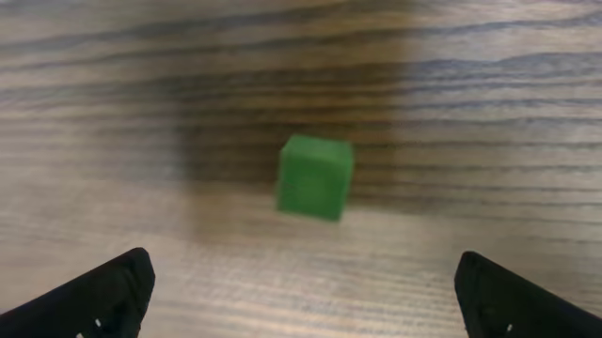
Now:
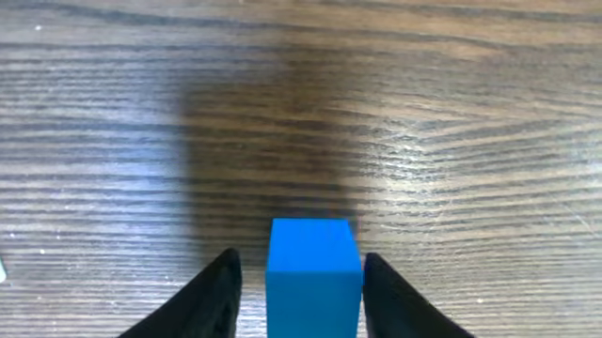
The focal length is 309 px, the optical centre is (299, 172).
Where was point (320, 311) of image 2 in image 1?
moved
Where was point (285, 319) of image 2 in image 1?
moved
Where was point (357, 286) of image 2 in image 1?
on the gripper
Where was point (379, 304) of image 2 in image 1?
on the gripper
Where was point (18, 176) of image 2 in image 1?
out of view
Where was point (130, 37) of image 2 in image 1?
out of view
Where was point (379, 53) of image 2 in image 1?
out of view
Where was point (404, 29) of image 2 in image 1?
out of view
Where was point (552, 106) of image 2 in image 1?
out of view
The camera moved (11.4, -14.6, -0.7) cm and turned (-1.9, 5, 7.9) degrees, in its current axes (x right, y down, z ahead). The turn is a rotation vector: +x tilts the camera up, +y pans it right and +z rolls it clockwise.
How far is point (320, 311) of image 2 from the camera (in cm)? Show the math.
Match in image 1: it moved, so can't triangulate
Depth by eye ≈ 8.0 cm
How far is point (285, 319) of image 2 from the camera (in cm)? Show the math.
Match in image 1: it moved, so can't triangulate
Depth by eye ≈ 8.0 cm
